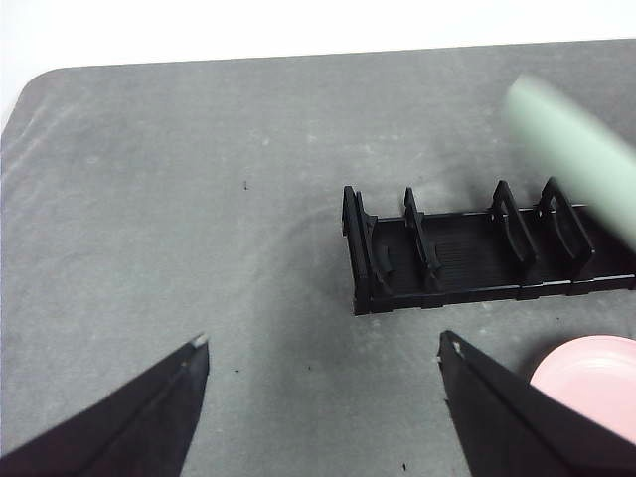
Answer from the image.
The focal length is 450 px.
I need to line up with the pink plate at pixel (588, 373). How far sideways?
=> 258 mm to the right or so.
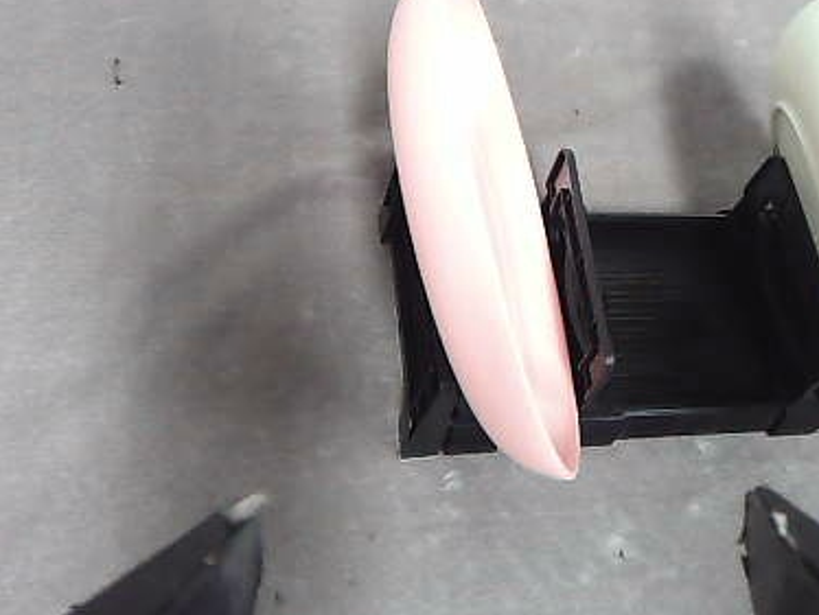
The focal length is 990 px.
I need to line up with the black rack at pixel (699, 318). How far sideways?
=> 95 mm to the right or so.
